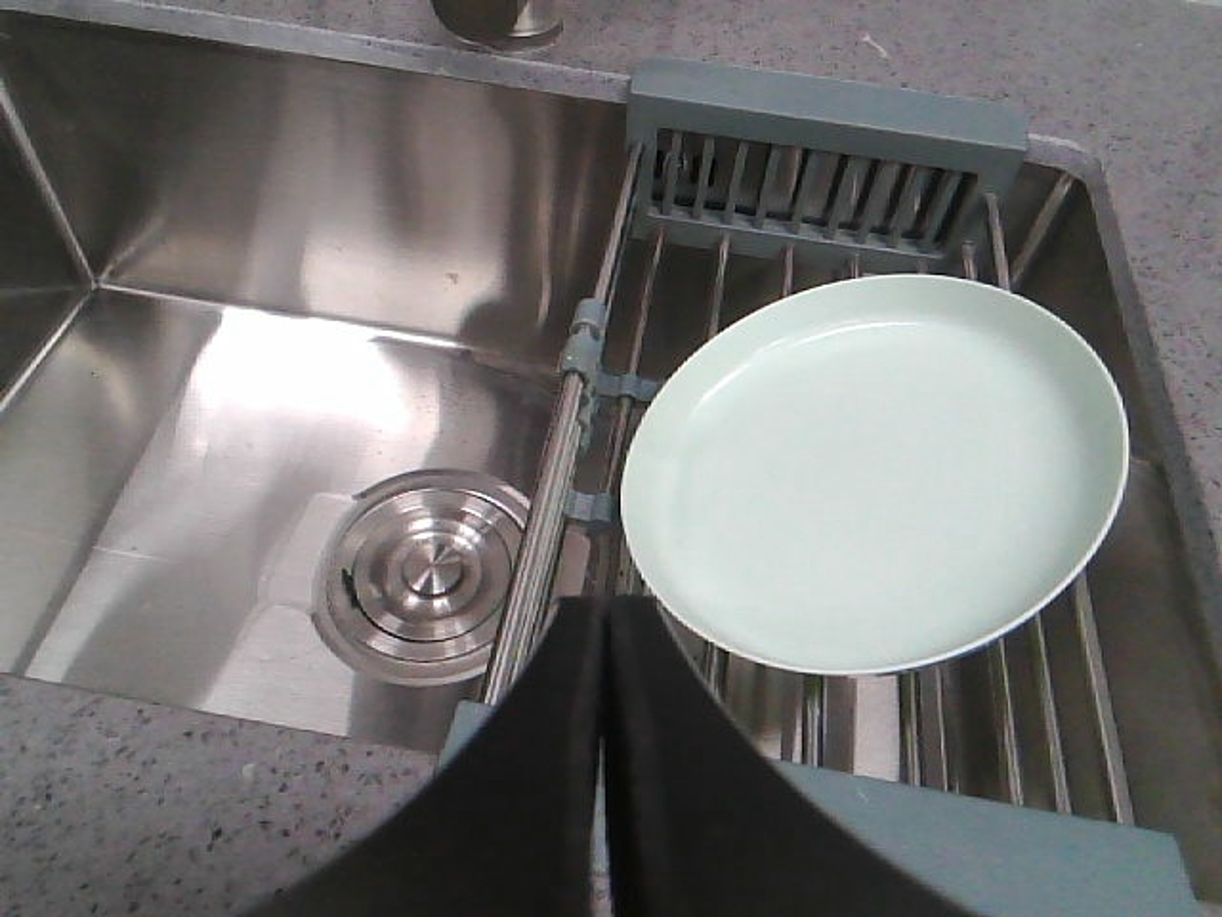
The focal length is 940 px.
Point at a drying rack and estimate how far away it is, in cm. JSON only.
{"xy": [829, 190], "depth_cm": 49.8}
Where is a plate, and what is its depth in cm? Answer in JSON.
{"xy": [881, 469], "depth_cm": 37.4}
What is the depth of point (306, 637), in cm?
50.8
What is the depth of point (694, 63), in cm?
48.7
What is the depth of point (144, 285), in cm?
64.1
